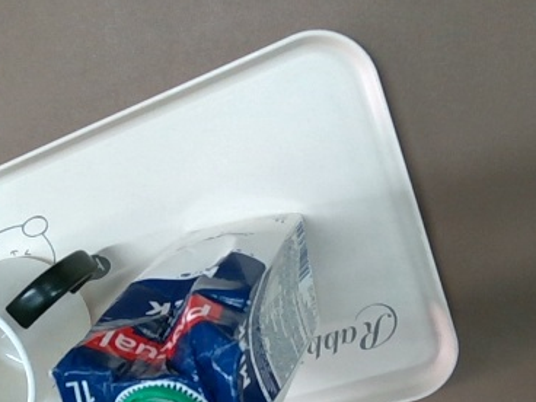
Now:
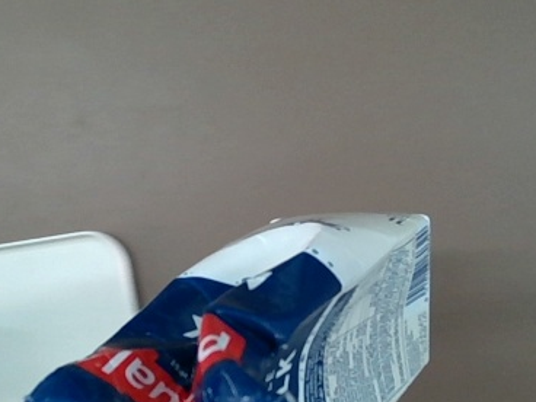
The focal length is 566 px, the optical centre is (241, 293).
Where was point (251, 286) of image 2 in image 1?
moved
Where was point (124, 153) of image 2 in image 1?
out of view
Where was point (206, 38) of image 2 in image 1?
out of view
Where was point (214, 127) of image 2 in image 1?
out of view
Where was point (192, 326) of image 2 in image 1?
moved
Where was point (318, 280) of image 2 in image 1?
moved
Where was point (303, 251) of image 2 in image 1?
moved
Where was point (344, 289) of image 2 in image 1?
moved
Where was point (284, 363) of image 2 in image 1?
moved
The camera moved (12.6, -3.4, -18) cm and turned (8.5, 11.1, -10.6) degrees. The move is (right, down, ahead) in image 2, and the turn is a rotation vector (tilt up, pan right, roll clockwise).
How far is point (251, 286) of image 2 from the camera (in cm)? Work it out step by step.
In image 1: it moved, so can't triangulate
Depth ≈ 13.2 cm
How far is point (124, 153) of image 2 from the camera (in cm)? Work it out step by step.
In image 1: out of view, so can't triangulate
Depth ≈ 48.5 cm
